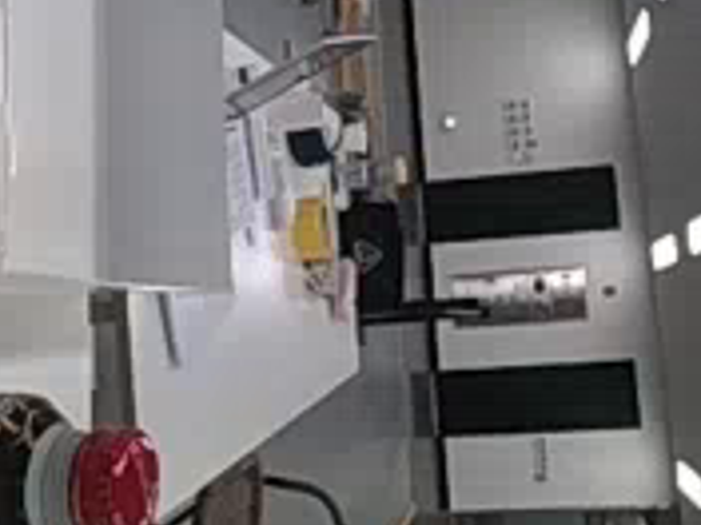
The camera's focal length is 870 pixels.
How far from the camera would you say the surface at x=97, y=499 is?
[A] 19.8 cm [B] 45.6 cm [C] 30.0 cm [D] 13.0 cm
[C] 30.0 cm
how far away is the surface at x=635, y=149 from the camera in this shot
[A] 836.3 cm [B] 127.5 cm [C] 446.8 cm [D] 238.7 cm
[A] 836.3 cm
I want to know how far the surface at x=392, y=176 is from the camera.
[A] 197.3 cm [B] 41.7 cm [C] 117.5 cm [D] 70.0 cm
[A] 197.3 cm
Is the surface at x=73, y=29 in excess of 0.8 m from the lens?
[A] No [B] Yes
[A] No
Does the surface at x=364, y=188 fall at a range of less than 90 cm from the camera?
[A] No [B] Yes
[A] No
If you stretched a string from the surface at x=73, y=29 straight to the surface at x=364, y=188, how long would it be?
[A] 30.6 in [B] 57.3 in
[B] 57.3 in
